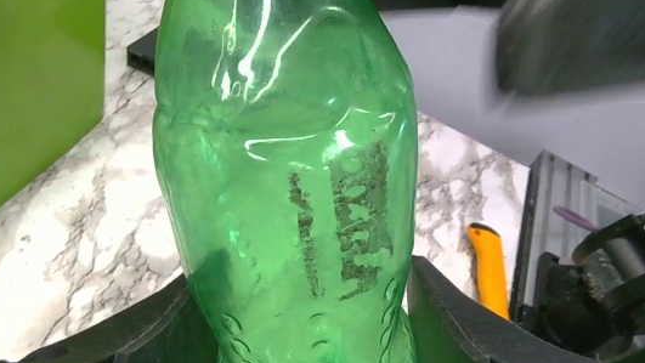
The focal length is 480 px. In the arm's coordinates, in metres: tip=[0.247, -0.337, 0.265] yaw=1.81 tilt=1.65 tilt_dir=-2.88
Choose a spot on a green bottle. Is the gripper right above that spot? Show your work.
Green bottle: pixel (286, 120)
Where the gripper would land: (318, 266)
Offset right in the image ≈ -0.022 m
Offset up in the image ≈ -0.013 m (as if seen from straight overhead; perspective puts the point's pixel above the landing spot)
Image right, in the arm's axes = (cos(yaw), sin(yaw)) = (cos(1.81), sin(1.81)) = (-0.237, 0.972)
Image up, in the arm's axes = (-sin(yaw), cos(yaw)) = (-0.972, -0.237)
Move = offset right × image right + offset up × image up = -0.022 × (-0.237, 0.972) + (-0.013) × (-0.972, -0.237) = (0.018, -0.018) m
Target = tip + move = (0.247, -0.337) + (0.018, -0.018) = (0.265, -0.355) m
Length of the move = √(0.018² + (-0.018)²) = 0.025 m
Lined up (within 0.02 m)? 0.025 ≥ 0.02, so no
